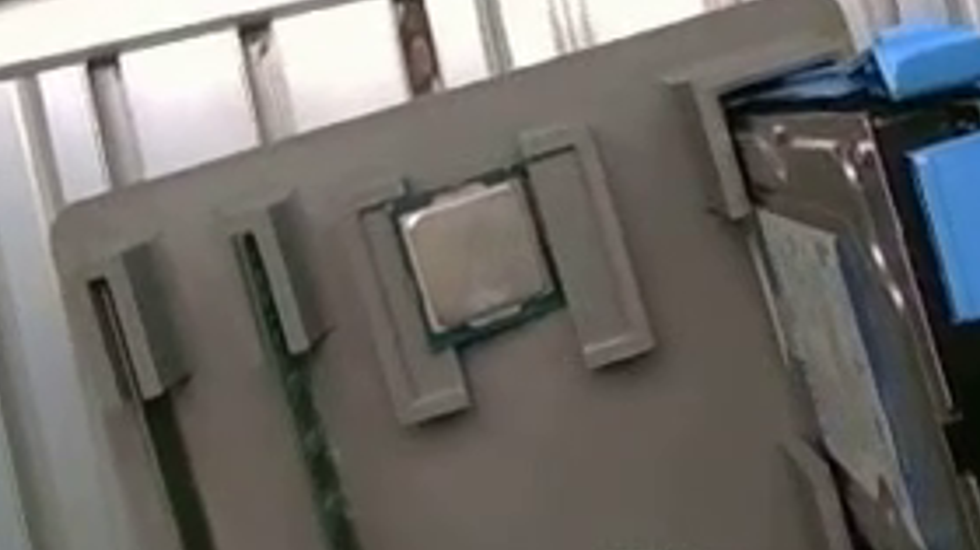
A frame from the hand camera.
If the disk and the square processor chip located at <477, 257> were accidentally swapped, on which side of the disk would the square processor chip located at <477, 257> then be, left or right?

right

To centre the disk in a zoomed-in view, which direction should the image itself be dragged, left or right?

left

